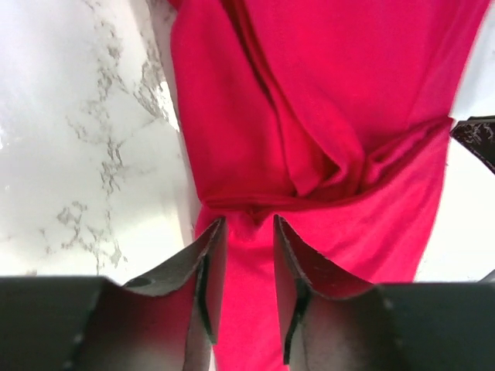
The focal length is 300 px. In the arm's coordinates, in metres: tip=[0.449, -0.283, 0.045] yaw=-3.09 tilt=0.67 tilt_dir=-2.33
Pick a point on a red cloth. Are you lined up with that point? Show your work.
Red cloth: pixel (315, 102)
Going straight down, the gripper lands at: (235, 212)
Gap right in the picture ≈ 0.051 m
Gap up in the picture ≈ 0.052 m
Picture right, in the arm's axes = (cos(yaw), sin(yaw)) = (cos(-3.09), sin(-3.09)) = (-0.999, -0.052)
Picture up, in the arm's axes = (-sin(yaw), cos(yaw)) = (0.052, -0.999)
Move = gap right × picture right + gap up × picture up = 0.051 × (-0.999, -0.052) + 0.052 × (0.052, -0.999) = (-0.048, -0.055) m
Goal = tip + move = (0.449, -0.283) + (-0.048, -0.055) = (0.401, -0.338) m
Length of the move = √((-0.048)² + (-0.055)²) = 0.073 m
Lined up (within 0.02 m)? 0.073 ≥ 0.02, so no
